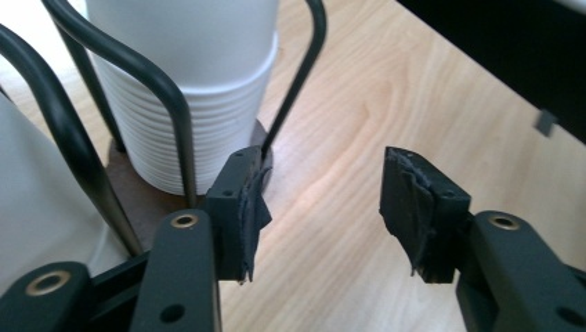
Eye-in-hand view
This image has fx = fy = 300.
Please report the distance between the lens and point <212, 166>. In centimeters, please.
16.5 centimetres
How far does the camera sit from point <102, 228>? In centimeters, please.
12.3 centimetres
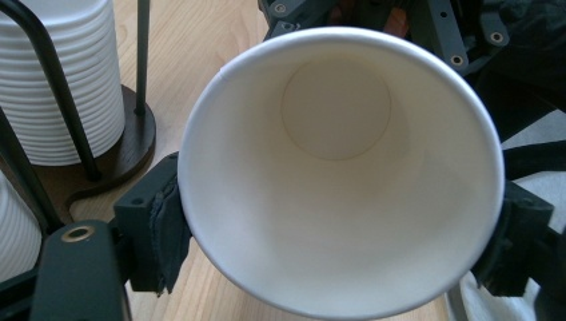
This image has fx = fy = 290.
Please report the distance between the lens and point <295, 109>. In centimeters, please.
12.1 centimetres
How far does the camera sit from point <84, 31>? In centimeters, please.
13.1 centimetres
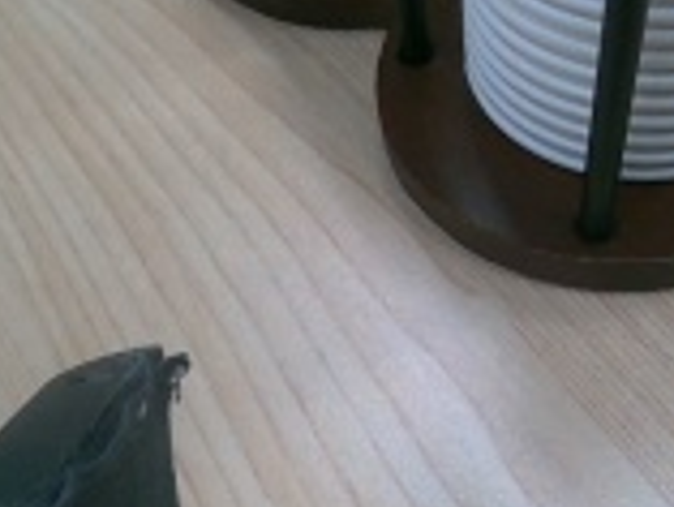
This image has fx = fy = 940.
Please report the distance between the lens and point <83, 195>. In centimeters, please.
23.1 centimetres
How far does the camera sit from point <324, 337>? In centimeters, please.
19.6 centimetres
